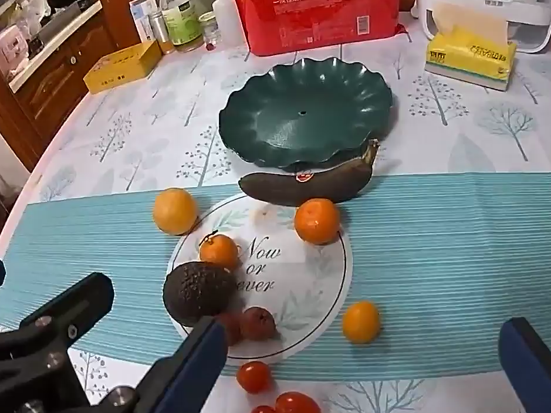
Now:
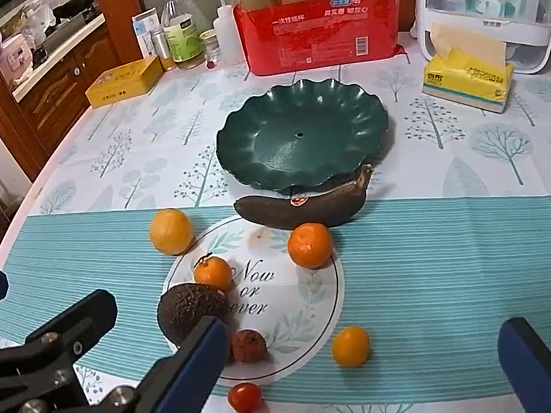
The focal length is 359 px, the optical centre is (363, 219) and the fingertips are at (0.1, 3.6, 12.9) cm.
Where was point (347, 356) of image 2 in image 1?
[357, 332]
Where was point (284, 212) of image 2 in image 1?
[289, 188]
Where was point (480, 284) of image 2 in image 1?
[489, 258]
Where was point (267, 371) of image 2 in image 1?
[276, 349]
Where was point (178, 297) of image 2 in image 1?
[183, 276]
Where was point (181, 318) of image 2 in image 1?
[187, 297]
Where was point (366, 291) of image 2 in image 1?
[375, 266]
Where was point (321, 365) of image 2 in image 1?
[330, 341]
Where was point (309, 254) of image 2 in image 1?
[316, 229]
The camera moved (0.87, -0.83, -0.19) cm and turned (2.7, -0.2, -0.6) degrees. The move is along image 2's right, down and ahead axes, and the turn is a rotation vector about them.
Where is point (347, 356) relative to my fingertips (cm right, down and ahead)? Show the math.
Match in image 1: (357, 332)
Lens distortion: too large to triangulate
Estimated depth ≈ 28.2 cm
Right of the camera ≈ -1.3 cm
Down from the camera ≈ 11.4 cm
Offset = (right, down, depth) − fingertips = (-1.3, 11.4, 28.2) − (0.1, 3.6, 12.9) = (-1.4, 7.8, 15.3) cm
Between the fingers? no
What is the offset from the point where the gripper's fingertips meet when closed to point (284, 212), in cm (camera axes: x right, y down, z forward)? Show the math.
Match in image 1: (289, 188)
Lens distortion: small
Without the rotation = (289, 188) rotated by (-2.7, 0.2, 0.6) degrees = (291, 204)
Disparity in y = 204 − 212 = -8 px, too small to triangulate
Estimated depth ≈ 37.4 cm
Right of the camera = (x − centre x) × depth / focal length = (284 − 363) × 37.4 / 359 = -8.2 cm
Down from the camera = (y − centre y) × depth / focal length = (212 − 219) × 37.4 / 359 = -0.7 cm
Offset = (right, down, depth) − fingertips = (-8.2, -0.7, 37.4) − (0.1, 3.6, 12.9) = (-8.3, -4.3, 24.5) cm
Between the fingers? no
